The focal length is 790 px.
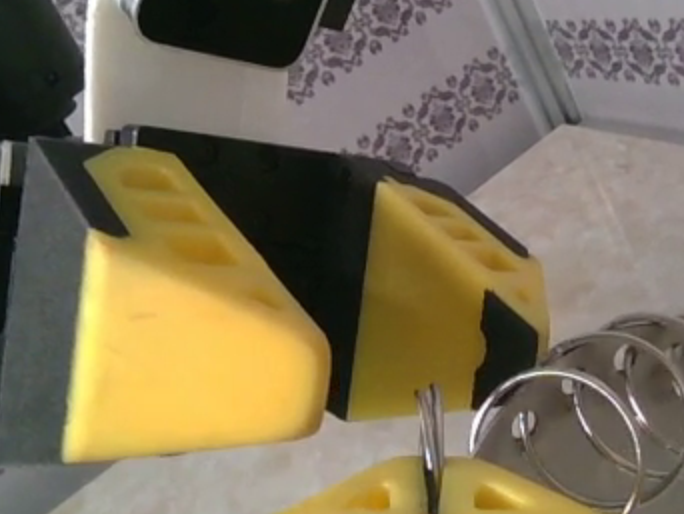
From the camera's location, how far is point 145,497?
2.221 feet

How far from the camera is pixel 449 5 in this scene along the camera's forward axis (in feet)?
2.651

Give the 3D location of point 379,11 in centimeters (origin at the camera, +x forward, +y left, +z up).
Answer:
(78.2, -3.7, 24.9)

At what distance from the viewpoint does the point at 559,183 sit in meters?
0.740

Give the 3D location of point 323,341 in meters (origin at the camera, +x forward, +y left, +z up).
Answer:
(0.113, 0.002, -0.012)

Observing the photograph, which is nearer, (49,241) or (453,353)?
(49,241)

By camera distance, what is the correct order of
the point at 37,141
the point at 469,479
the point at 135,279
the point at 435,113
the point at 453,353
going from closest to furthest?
the point at 469,479 → the point at 135,279 → the point at 37,141 → the point at 453,353 → the point at 435,113

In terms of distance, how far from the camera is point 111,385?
11.5cm

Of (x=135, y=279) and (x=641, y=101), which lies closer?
(x=135, y=279)

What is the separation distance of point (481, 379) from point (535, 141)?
77.8 centimetres

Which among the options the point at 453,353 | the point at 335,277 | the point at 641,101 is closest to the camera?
the point at 453,353

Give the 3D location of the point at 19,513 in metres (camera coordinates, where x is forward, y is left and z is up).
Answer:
(0.774, 0.294, -0.234)

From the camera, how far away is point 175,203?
0.444 ft

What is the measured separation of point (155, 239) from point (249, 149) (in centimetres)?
6.8

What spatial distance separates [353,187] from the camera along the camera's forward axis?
0.627ft

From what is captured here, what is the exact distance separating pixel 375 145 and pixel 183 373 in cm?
72.0

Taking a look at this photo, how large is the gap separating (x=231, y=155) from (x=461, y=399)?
7.5 cm

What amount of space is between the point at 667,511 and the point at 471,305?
1.030 ft

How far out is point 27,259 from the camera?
13.5cm

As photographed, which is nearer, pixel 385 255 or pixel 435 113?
pixel 385 255

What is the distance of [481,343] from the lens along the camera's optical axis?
0.504ft

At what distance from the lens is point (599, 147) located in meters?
0.754
